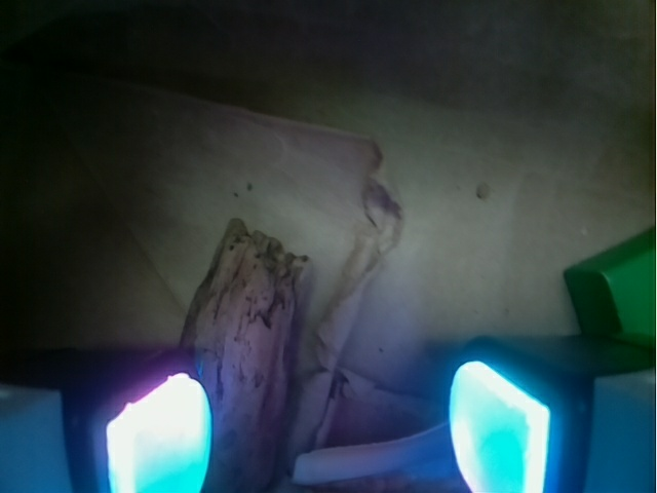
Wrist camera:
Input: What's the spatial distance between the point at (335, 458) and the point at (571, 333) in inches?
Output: 2.5
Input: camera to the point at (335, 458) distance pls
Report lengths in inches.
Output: 2.9
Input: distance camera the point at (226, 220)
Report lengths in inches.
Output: 3.1
